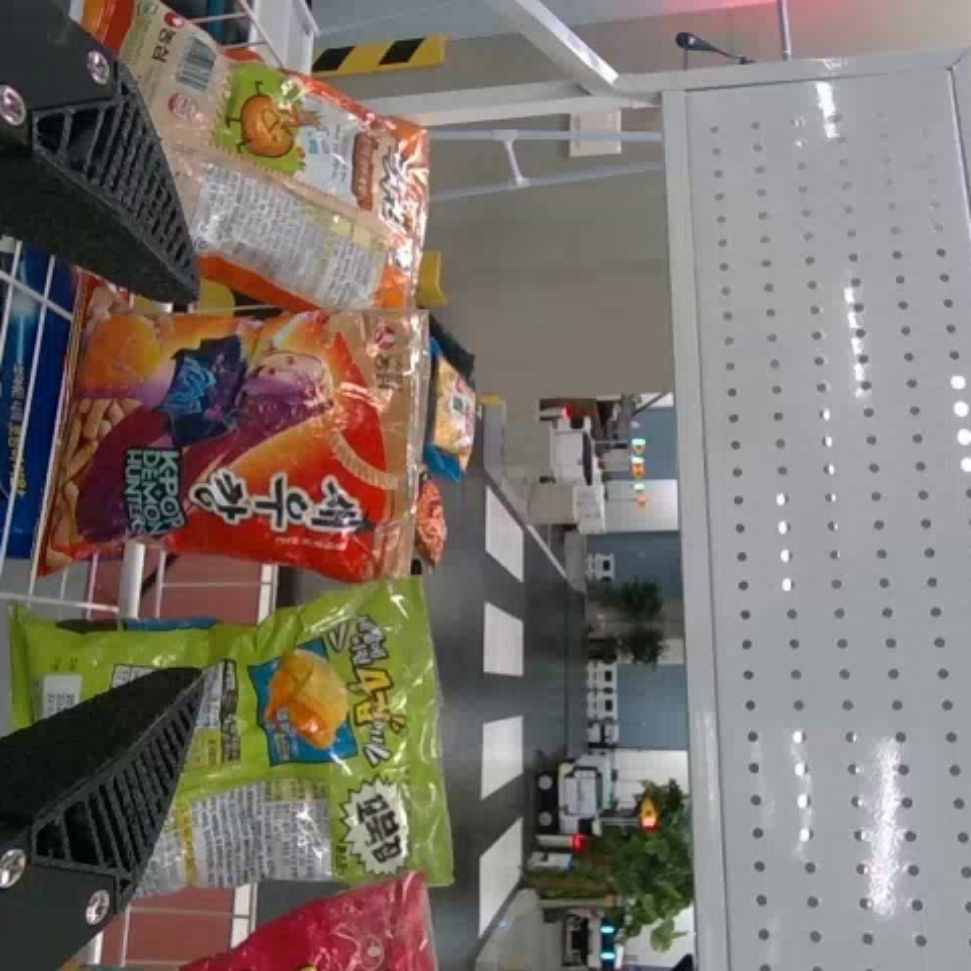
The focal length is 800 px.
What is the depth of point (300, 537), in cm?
42.7
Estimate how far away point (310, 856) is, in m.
0.399
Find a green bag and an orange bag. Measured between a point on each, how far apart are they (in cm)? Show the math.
Green bag: at (312, 779), depth ≈ 40.1 cm
Orange bag: at (304, 187), depth ≈ 46.6 cm
Difference in the image plane ≈ 32.5 cm
Depth difference = 46.6 - 40.1 = 6.5 cm
Straight-line distance = sqrt(difference in the image plane^2 + depth difference^2) = sqrt(32.5^2 + 6.5^2) = 33.1 cm
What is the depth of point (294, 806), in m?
0.399
